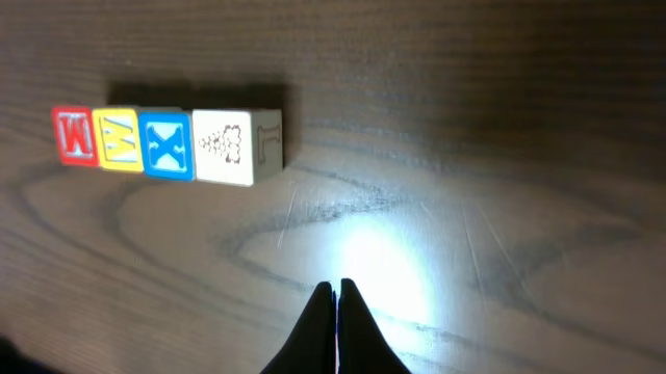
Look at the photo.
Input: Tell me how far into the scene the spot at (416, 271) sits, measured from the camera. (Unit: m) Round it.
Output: 0.16
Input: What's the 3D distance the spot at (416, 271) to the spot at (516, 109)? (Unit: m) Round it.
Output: 0.08
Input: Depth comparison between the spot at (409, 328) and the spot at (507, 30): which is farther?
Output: spot at (409, 328)
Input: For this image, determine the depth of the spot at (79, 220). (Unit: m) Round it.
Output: 0.24
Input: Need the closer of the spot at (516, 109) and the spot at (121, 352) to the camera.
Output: spot at (516, 109)
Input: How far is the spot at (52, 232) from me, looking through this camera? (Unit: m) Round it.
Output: 0.25
